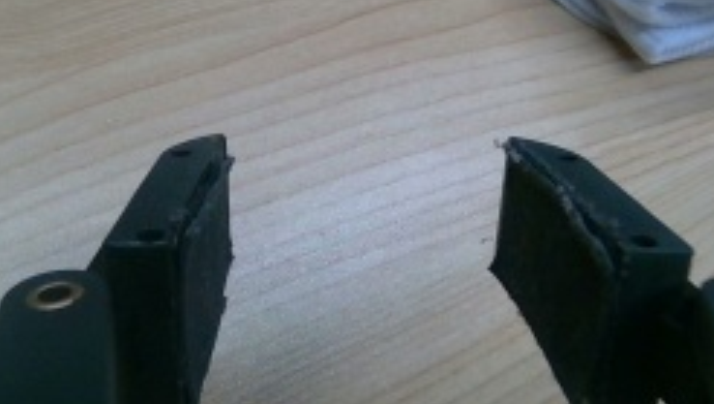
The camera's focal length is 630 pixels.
Question: Which is closest to the camera between pixel <462, 62> and pixel <190, 62>?
Answer: pixel <190, 62>

Question: Which of the two, pixel <277, 39> or pixel <100, 196>, is further from the camera?
Answer: pixel <277, 39>

Question: Estimate the distance from the camera to pixel <381, 7>. (Unit: m)
Answer: 0.195 metres

Question: Tell me the distance from the camera to pixel <555, 196>. (Unit: m)
Answer: 0.085 metres

Question: Work out how far pixel <190, 50> is from the camera's viewpoint. (Unit: m)
Answer: 0.167 metres

